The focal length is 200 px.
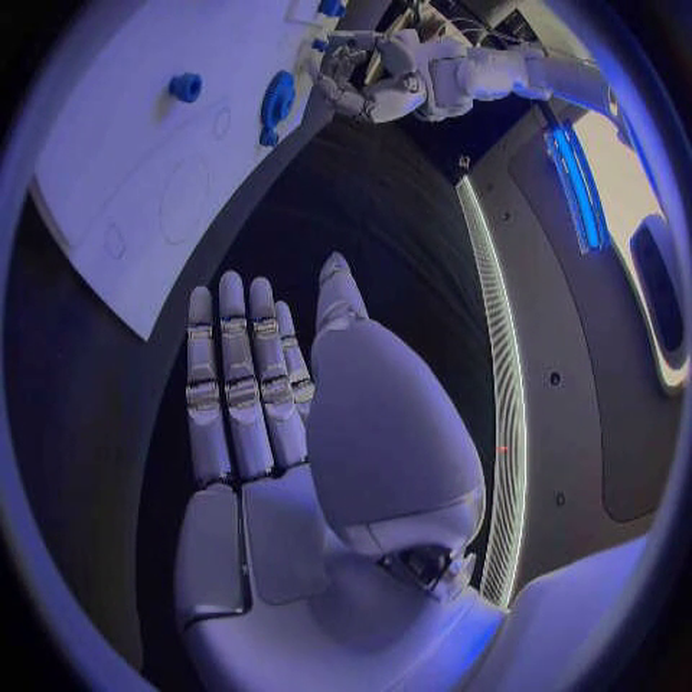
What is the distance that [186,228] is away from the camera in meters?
0.13

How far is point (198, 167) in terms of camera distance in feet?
0.34

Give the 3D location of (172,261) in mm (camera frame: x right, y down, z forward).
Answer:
(-143, -56, 124)

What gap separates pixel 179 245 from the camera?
126 millimetres

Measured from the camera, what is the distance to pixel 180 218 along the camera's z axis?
11.3cm

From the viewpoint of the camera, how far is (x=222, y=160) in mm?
131

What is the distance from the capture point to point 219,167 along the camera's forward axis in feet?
0.43

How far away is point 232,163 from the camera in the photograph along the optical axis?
5.88 inches

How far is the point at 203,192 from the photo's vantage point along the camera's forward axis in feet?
0.42

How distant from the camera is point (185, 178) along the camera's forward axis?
96 mm
